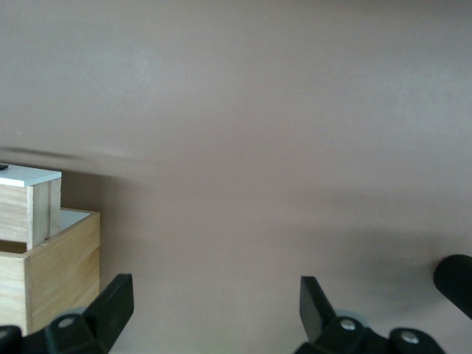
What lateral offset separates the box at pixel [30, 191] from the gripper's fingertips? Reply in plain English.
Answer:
I need to move sideways to line up with the box at pixel [30, 191], and the move is 0.284 m to the left.
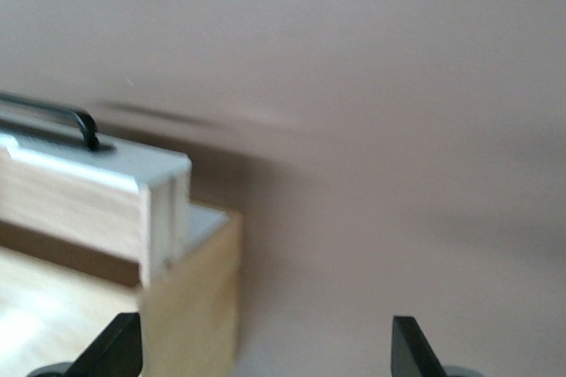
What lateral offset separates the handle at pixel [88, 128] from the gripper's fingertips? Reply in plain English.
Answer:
I need to move sideways to line up with the handle at pixel [88, 128], and the move is 0.181 m to the left.
